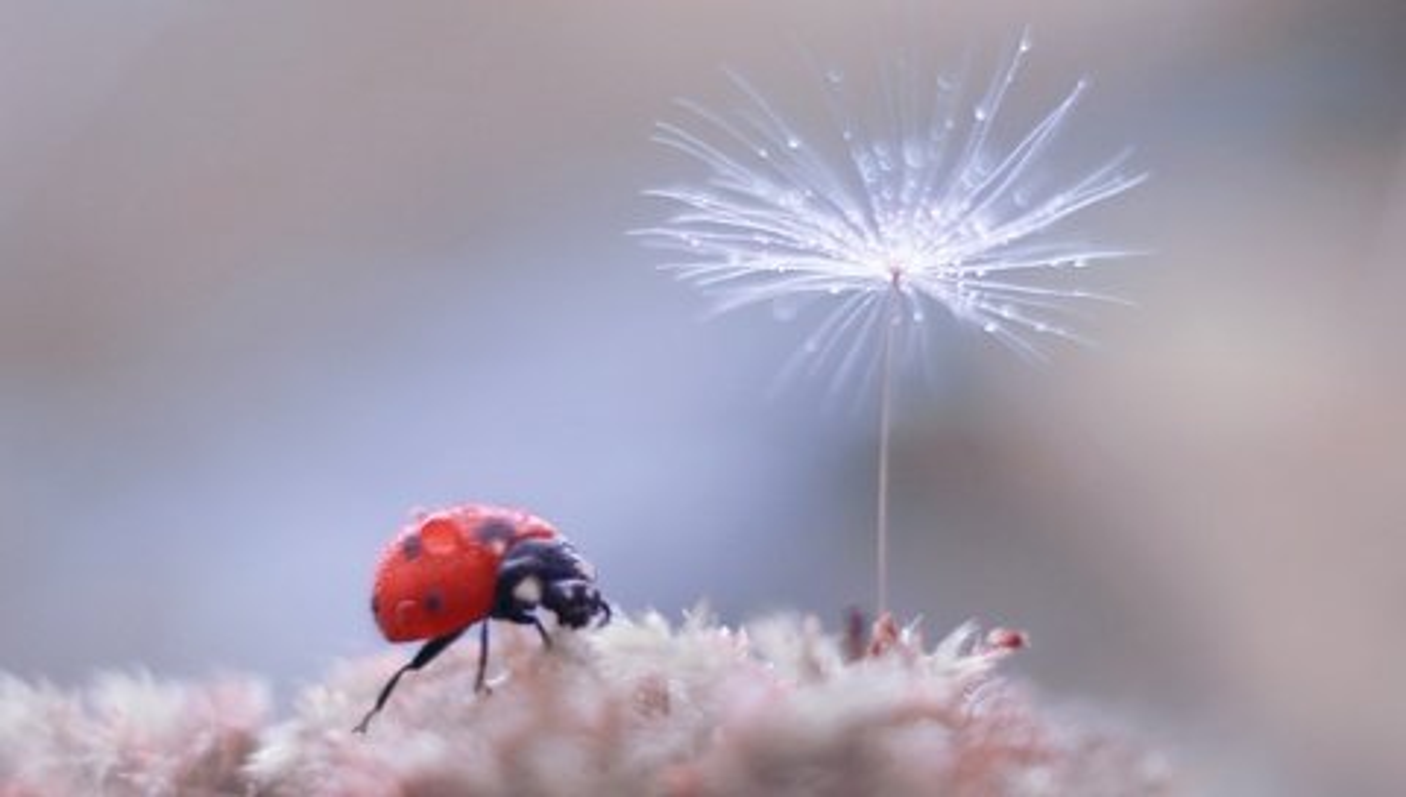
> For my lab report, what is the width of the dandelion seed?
approximately 1.5cm
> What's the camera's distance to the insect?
approximately 7.1cm
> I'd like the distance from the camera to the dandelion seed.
approximately 8.0cm
